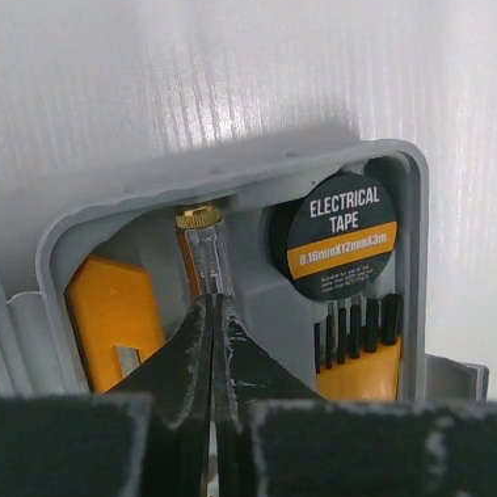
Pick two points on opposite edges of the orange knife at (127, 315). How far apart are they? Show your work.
Real span: about 2.5 cm
Edges: (76, 330), (157, 307)
Span in the image = sqrt((157 - 76)^2 + (330 - 307)^2) = 84 px
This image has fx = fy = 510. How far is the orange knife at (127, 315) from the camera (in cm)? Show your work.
Distance from the camera = focal length * real span / span in the image = 510 * 2.5 / 84 = 15.2 cm
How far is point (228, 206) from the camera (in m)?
0.16
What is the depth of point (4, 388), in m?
0.14
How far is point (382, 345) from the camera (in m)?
0.21
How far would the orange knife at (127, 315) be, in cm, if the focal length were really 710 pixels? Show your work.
Distance from the camera = focal length * real span / span in the image = 710 * 2.5 / 84 = 21.1 cm
